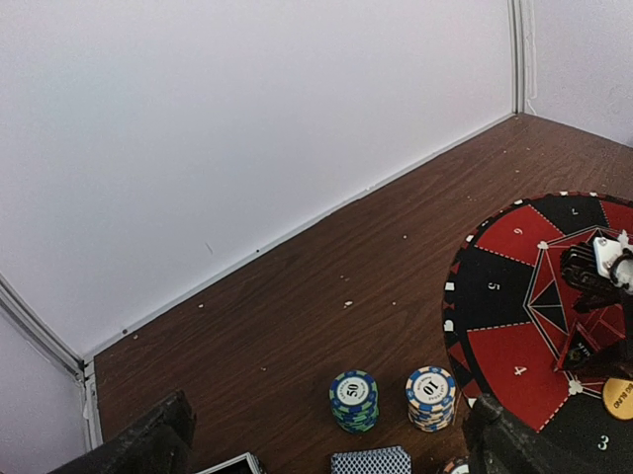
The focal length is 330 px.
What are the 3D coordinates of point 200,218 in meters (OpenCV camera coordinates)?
(-0.187, -0.042, 0.473)

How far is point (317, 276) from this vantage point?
449mm

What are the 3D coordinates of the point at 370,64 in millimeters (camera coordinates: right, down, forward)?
(77, -312, 509)

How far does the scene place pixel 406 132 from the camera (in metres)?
0.613

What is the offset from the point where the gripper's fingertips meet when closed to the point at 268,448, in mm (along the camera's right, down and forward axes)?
(-55, 140, 182)

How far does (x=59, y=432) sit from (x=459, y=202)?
27.03 inches

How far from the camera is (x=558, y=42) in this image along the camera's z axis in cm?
58.4

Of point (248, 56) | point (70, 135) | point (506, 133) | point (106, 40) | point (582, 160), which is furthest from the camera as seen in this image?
point (506, 133)

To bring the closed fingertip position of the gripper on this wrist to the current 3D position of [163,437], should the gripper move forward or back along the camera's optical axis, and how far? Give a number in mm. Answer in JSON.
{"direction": "back", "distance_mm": 19}

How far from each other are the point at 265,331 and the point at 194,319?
0.117 meters

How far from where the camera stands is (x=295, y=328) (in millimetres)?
386

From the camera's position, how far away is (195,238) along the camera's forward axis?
480mm

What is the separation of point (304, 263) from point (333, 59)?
0.324m

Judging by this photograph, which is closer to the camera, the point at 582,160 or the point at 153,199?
the point at 153,199

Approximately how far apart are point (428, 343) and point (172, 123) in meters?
0.415

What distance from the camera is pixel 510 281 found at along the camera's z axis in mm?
358

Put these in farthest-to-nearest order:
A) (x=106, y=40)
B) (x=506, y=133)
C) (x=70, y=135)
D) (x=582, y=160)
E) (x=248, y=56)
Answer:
(x=506, y=133) → (x=582, y=160) → (x=248, y=56) → (x=70, y=135) → (x=106, y=40)

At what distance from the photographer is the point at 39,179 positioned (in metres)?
0.315

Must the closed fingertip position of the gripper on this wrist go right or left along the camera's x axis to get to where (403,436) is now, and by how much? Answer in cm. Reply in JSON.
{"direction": "right", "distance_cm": 6.8}

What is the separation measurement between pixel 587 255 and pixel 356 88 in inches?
17.49

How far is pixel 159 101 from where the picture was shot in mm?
370

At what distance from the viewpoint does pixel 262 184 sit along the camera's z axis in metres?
0.503

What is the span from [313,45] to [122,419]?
1.911 feet

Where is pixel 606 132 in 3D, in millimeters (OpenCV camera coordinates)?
(702, -284, 592)

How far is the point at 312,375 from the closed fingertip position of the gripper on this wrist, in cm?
25.2

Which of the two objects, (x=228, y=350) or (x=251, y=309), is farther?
(x=251, y=309)
